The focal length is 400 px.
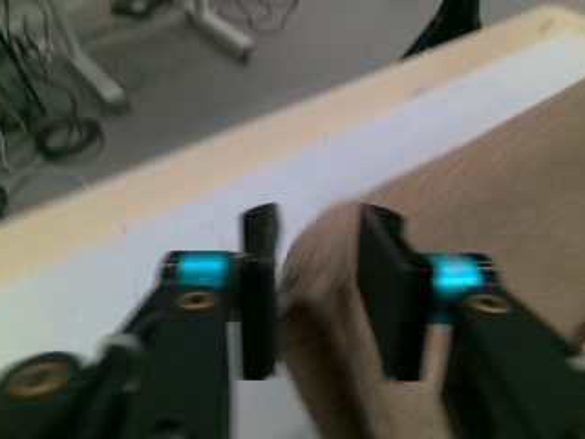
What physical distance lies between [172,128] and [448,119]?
111.0 cm

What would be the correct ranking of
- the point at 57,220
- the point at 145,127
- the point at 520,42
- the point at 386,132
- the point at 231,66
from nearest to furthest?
the point at 57,220 < the point at 386,132 < the point at 520,42 < the point at 145,127 < the point at 231,66

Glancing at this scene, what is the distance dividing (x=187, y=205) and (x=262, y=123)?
0.134 metres

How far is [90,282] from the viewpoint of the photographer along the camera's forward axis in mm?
268

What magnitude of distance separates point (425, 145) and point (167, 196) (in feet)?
0.818

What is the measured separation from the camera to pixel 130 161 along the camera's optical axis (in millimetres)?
1228

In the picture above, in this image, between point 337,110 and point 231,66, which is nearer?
point 337,110

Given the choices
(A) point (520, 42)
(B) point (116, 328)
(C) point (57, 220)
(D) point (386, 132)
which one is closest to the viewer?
(B) point (116, 328)

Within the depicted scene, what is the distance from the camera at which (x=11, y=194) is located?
110.9 centimetres

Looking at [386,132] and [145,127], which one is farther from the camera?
[145,127]

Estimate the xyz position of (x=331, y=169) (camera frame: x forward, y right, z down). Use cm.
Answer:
(36.2, 3.5, -4.6)

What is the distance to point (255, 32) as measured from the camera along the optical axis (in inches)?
71.40

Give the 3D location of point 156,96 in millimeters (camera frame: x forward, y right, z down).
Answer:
(1461, -512, -463)

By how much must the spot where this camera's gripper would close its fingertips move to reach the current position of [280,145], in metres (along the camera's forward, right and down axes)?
(0.269, -0.018, -0.078)

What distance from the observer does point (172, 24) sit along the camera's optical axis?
1851 millimetres

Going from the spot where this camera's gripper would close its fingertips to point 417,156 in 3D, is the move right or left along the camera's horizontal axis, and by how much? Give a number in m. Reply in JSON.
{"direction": "right", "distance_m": 0.113}

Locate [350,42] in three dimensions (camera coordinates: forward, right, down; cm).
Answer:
(177.1, 25.5, -78.8)

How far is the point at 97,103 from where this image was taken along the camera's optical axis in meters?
1.411

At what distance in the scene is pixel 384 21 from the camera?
1.928 metres

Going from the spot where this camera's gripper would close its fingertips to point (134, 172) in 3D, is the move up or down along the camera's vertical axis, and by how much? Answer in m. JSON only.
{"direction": "up", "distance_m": 0.048}

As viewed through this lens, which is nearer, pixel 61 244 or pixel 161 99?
pixel 61 244

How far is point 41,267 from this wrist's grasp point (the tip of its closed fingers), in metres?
0.246

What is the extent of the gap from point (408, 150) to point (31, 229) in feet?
1.098

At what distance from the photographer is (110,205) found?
1.051ft

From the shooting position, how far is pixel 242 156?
0.368 m

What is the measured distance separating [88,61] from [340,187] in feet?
4.868

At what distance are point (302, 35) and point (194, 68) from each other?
1.761 feet
